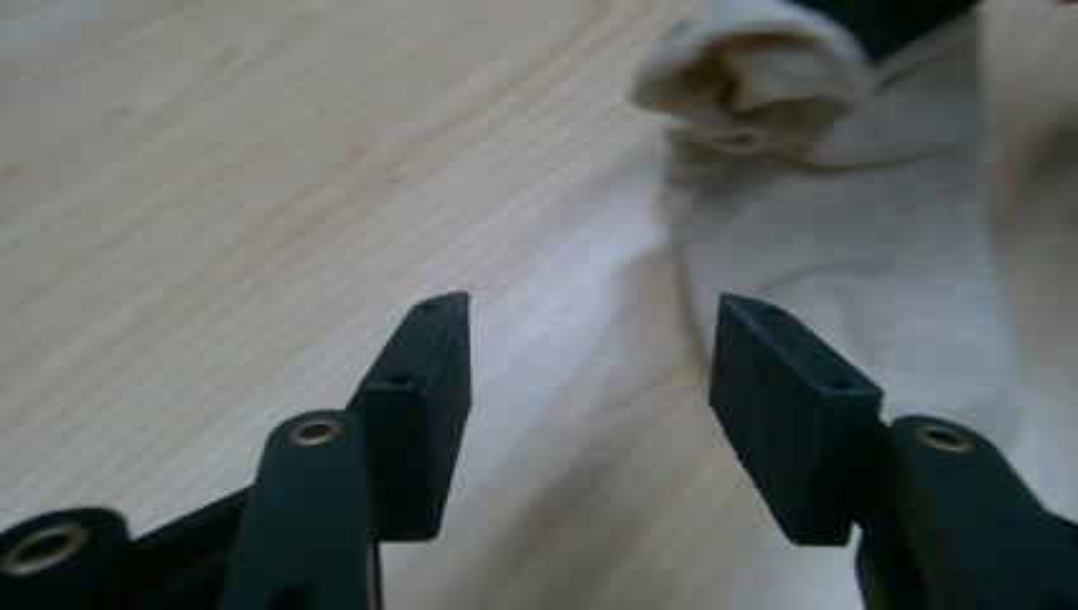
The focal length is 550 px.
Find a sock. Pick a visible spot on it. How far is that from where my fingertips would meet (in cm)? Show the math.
Where the fingertips would meet: at (586, 342), depth ≈ 11.4 cm
Sock: at (825, 169), depth ≈ 17.9 cm
Ahead = object depth - fingertip depth = 17.9 - 11.4 = 6.5 cm
Right of the fingertips ≈ 8.3 cm
Down from the fingertips ≈ -5.2 cm
Distance = √(ahead² + right² + down²) = √(6.5² + 8.3² + (-5.2)²) = 11.8 cm
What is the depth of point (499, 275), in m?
0.169
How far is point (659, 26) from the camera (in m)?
0.233
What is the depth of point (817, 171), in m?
0.179
